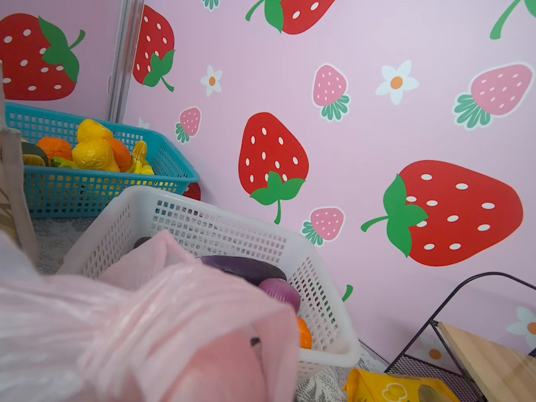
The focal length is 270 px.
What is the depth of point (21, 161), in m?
0.247
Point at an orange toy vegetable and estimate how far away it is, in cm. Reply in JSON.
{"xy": [57, 147], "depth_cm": 52.8}
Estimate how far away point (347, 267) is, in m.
0.526
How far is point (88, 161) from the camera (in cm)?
47.1
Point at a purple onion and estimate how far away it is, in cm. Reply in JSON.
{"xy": [275, 287], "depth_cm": 42.5}
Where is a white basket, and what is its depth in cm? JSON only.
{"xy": [212, 231], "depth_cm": 49.1}
